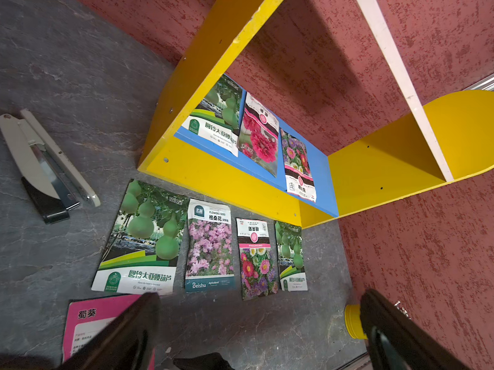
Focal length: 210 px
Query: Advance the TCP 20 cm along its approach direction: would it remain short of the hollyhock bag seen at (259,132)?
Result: Yes.
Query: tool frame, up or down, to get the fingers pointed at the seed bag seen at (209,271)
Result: Down.
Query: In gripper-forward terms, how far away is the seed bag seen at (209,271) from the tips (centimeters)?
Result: 23.2 cm.
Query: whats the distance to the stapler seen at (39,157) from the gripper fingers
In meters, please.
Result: 0.361 m.
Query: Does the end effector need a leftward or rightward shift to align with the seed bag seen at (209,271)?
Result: Left.
